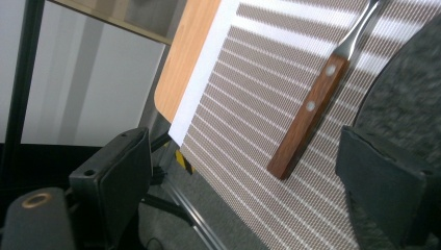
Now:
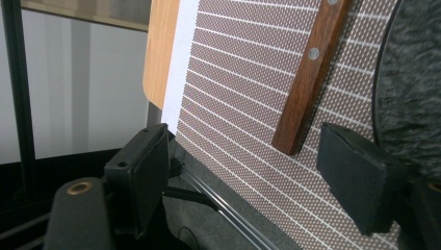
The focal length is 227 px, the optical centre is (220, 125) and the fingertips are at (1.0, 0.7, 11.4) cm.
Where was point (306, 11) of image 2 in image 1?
[309, 73]
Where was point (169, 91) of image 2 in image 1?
[181, 107]
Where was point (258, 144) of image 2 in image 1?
[254, 166]
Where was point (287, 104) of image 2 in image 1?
[284, 139]
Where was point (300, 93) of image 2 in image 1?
[295, 132]
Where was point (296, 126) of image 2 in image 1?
[289, 158]
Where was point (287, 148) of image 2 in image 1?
[279, 174]
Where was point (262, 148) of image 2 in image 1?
[258, 171]
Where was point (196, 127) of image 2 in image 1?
[201, 143]
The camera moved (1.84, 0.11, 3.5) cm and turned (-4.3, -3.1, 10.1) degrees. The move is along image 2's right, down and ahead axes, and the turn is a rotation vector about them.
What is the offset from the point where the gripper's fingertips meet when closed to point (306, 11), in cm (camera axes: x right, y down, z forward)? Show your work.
Match in image 1: (309, 73)
Lens distortion: small
Without the rotation = (309, 73) rotated by (4.3, 3.1, -10.1) degrees = (313, 37)
Disparity in y = 37 - 11 = 26 px
Pixels from centre = 37 - 125 = -88 px
Depth = (focal length * move down - pixels from centre * move ahead) / disparity = (227 * 0.11 - (-88) * 3.5) / 26 = (24.97 - (-308)) / 26 = 332.97 / 26 = 12.8 cm
Right of the camera = (x - centre x) * depth / focal length = (306 - 220) * 12.8 / 227 = 4.8 cm
Down from the camera = (y - centre y) * depth / focal length = (11 - 125) * 12.8 / 227 = -6.4 cm
From the fingertips = (right, down, depth) - fingertips = (4.8, -6.4, 12.8) - (1.0, 0.7, 11.4) = (3.8, -7.1, 1.4) cm
Is that point where the fingertips would close? no
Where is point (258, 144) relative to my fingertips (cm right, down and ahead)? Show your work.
Match in image 1: (254, 166)
Lens distortion: small, but the shift is too small to rely on once the turn is undone
Estimated depth ≈ 16.8 cm
Right of the camera = (x - centre x) * depth / focal length = (258 - 220) * 16.8 / 227 = 2.8 cm
Down from the camera = (y - centre y) * depth / focal length = (144 - 125) * 16.8 / 227 = 1.4 cm
From the fingertips = (right, down, depth) - fingertips = (2.8, 1.4, 16.8) - (1.0, 0.7, 11.4) = (1.8, 0.7, 5.4) cm
Is that point where the fingertips would close? no
